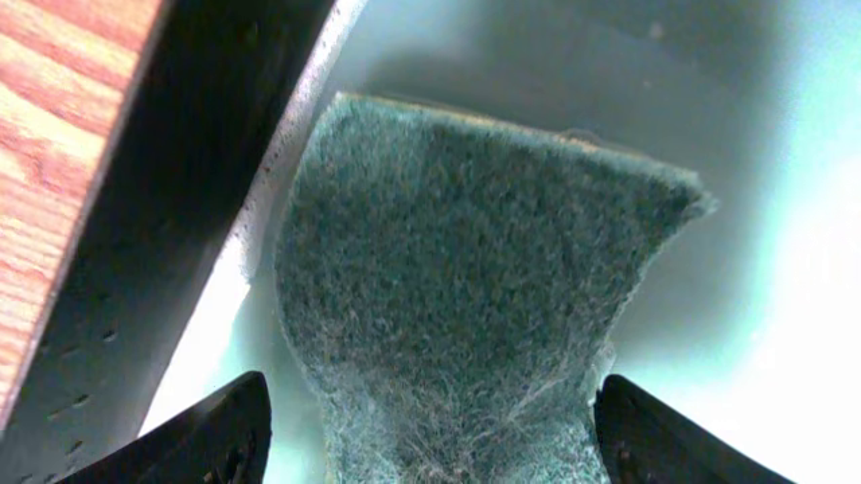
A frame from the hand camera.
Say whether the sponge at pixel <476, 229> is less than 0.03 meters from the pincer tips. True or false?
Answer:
false
